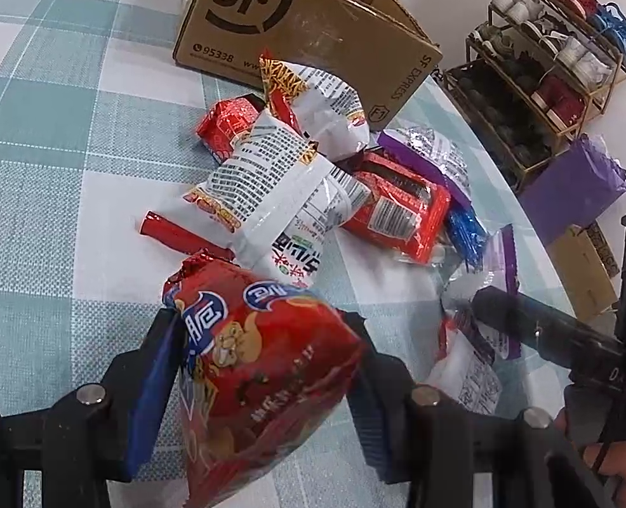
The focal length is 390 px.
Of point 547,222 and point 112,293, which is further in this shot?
point 547,222

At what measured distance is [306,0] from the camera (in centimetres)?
23.5

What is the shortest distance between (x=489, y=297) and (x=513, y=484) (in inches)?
5.47

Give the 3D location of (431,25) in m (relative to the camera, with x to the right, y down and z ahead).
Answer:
(0.825, -1.459, 2.161)

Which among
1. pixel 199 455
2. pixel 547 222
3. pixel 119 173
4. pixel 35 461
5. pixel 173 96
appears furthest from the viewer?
pixel 547 222

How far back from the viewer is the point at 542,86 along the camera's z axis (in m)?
1.367

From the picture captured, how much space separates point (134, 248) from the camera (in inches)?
6.73

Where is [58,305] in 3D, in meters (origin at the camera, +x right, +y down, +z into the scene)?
(-0.104, 0.024, 0.137)

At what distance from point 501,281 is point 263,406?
183 millimetres

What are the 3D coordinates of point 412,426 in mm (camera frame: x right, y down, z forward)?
(23, 38, 78)

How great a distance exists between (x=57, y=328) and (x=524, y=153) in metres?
1.781

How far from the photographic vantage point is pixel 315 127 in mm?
238

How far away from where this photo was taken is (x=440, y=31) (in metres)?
2.115

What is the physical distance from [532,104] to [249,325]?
174.6 centimetres

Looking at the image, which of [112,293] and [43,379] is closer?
[43,379]

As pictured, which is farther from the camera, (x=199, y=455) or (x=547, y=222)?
(x=547, y=222)

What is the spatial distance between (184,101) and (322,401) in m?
0.231

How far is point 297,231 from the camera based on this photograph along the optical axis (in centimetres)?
17.4

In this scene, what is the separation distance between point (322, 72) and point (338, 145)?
53 millimetres

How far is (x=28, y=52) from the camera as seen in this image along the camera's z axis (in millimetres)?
192

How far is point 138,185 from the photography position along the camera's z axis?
0.627 ft

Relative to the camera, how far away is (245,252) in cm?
17.0

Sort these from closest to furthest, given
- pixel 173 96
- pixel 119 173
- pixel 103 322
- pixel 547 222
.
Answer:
pixel 103 322, pixel 119 173, pixel 173 96, pixel 547 222
